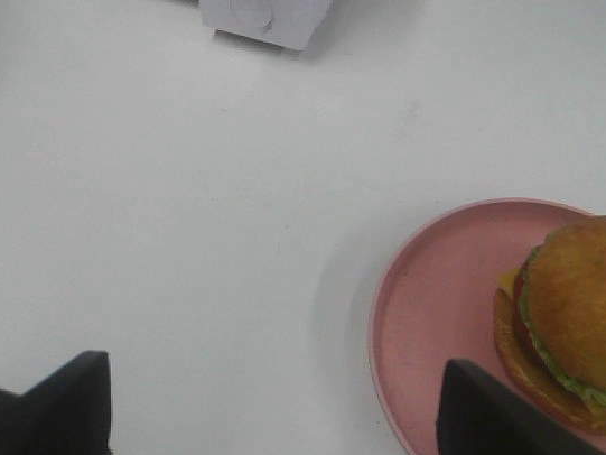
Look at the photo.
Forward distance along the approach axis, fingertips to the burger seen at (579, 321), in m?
0.139 m
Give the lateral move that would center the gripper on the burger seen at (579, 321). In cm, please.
Right: 14.7 cm
